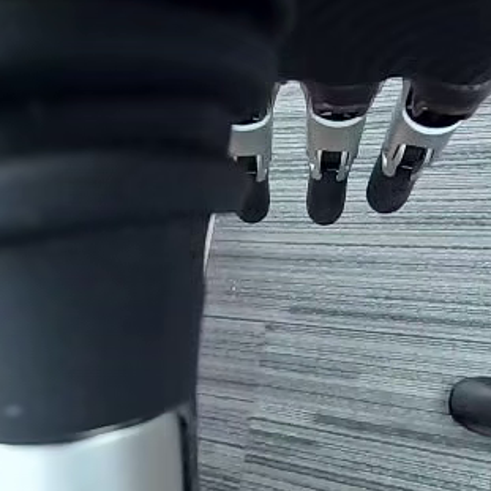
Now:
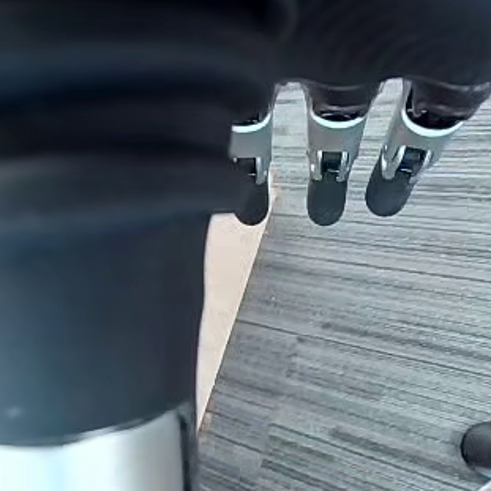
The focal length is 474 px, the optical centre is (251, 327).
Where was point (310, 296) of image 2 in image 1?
[274, 280]
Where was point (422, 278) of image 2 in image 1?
[384, 251]
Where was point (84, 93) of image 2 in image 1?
on the gripper
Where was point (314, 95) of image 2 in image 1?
on the gripper
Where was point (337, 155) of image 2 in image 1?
on the gripper
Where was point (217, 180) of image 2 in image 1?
on the gripper
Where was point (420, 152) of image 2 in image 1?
on the gripper
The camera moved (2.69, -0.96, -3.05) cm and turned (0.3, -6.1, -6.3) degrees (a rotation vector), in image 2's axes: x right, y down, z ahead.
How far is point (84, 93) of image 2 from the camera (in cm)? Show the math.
Match in image 1: it moves with the camera, so can't triangulate
Depth by eye: about 5.0 cm
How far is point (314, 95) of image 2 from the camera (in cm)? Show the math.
Match in image 1: it moves with the camera, so can't triangulate
Depth by eye: about 12.5 cm
